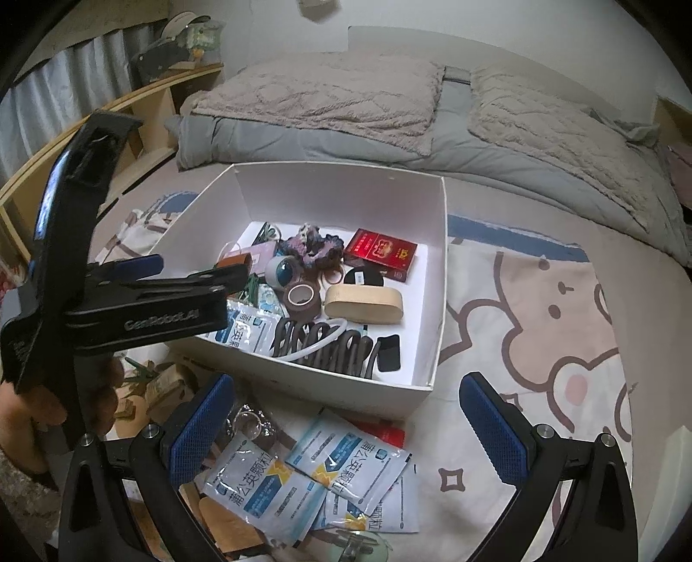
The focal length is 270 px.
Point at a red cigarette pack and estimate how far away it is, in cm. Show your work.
Pixel: (390, 254)
Opposite edges: (348, 243), (410, 263)
Size in the image = sqrt((410 - 348)^2 + (263 - 243)^2) = 65 px
Real size: about 8.7 cm
Depth = focal length * real size / size in the image = 270 * 8.7 / 65 = 36.1 cm
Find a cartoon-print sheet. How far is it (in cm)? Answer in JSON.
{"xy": [527, 311], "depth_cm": 31.3}
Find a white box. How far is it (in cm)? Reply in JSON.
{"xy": [342, 199], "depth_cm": 35.8}
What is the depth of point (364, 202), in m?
0.35
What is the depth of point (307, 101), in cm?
55.8
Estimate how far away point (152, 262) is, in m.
0.19
